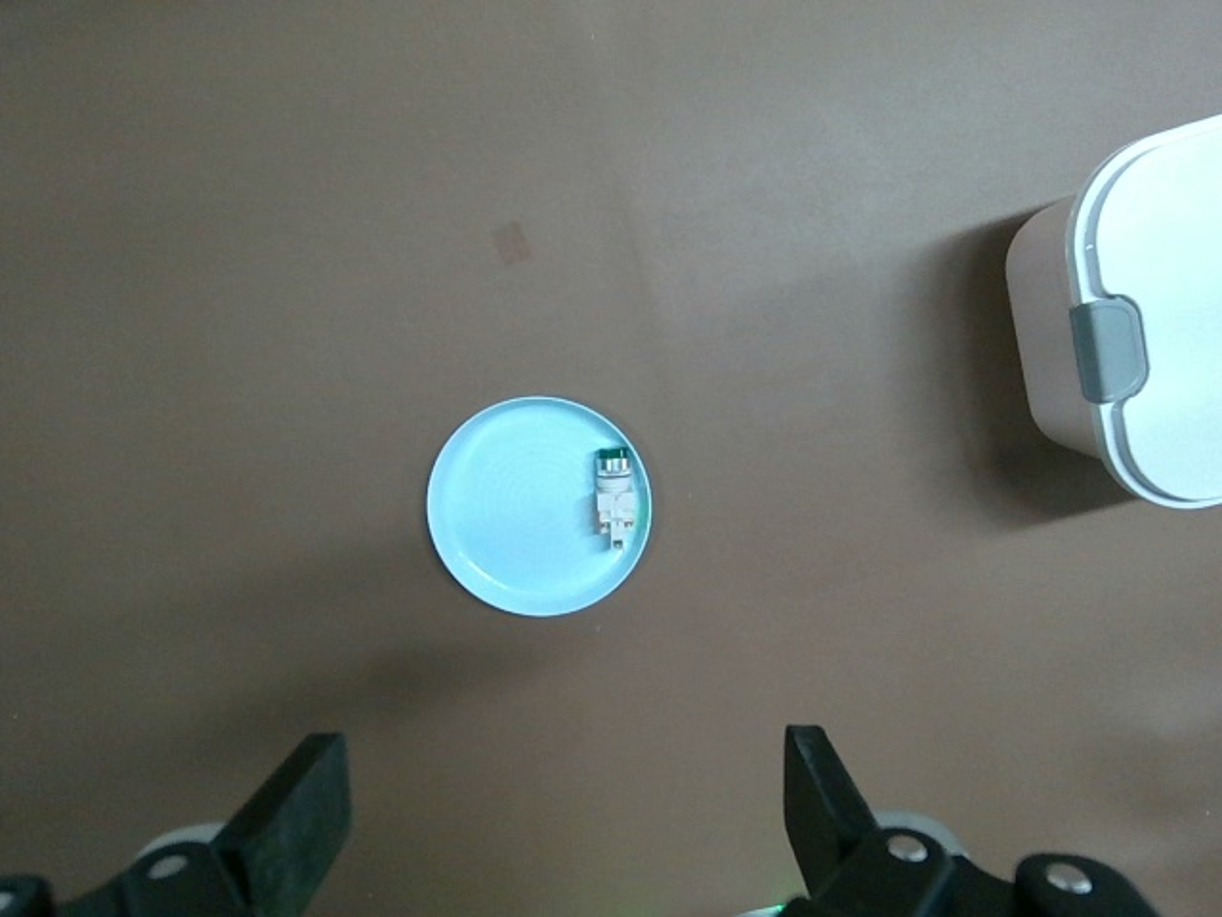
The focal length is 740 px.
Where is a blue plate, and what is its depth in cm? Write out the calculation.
Location: (510, 486)
Opposite edges: (539, 398), (539, 616)
Size in the image = 616 - 398 = 218 px
Physical size ≈ 18.3 cm
Distance = focal length × physical size / size in the image = 740 × 18.3 / 218 = 62.1 cm
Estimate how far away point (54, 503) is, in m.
0.620
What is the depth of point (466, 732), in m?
0.655
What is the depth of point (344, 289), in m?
0.596
